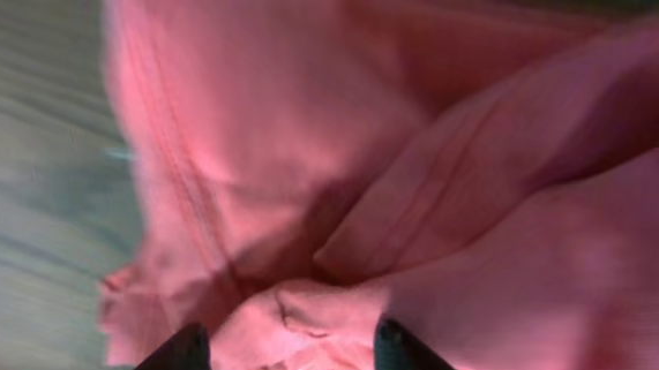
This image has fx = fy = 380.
Input: Are you pointing at the coral cloth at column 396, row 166 closely enough that the miss is under 0.03m? Yes or no?
Output: no
Input: remaining fingertip advance to the coral cloth? No need to be exact.
Output: 0.03m
